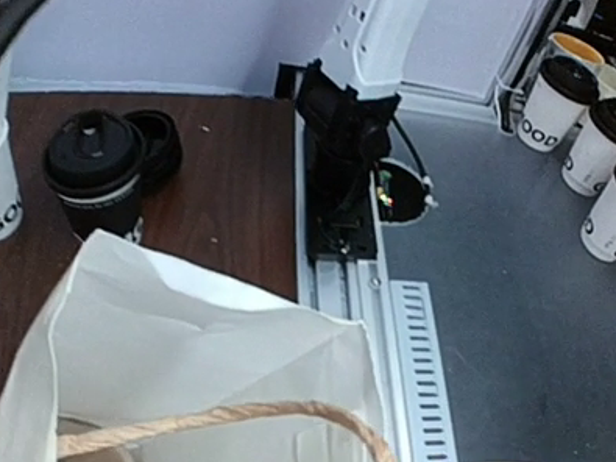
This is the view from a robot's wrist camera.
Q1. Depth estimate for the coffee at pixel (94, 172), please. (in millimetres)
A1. Approximately 383 millimeters.

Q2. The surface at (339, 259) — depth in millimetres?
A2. Approximately 508 millimeters.

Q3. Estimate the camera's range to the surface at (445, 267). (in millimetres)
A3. Approximately 521 millimeters.

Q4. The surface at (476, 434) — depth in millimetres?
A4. Approximately 410 millimeters.

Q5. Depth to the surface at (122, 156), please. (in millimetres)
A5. Approximately 395 millimeters.

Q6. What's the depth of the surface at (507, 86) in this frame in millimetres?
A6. Approximately 685 millimeters.

